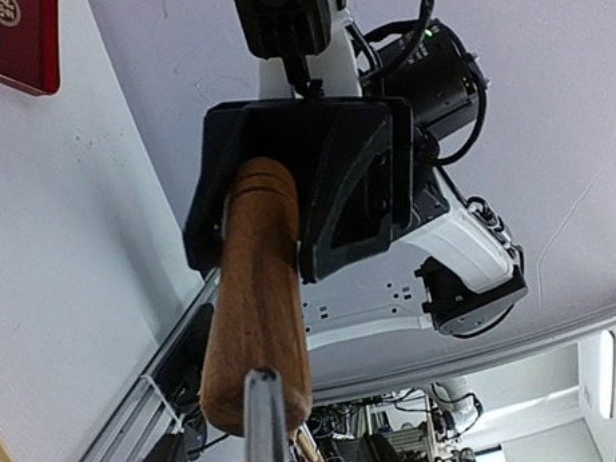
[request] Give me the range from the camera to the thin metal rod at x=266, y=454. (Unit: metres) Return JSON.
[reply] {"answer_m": 0.074}
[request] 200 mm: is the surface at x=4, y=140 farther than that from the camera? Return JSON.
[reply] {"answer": true}
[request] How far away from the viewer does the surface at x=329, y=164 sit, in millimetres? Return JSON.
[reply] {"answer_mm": 170}
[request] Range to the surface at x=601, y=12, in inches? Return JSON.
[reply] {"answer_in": 21.5}
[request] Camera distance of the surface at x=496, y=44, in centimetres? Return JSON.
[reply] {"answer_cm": 59.0}
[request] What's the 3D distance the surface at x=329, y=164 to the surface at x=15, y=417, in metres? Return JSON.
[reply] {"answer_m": 0.369}
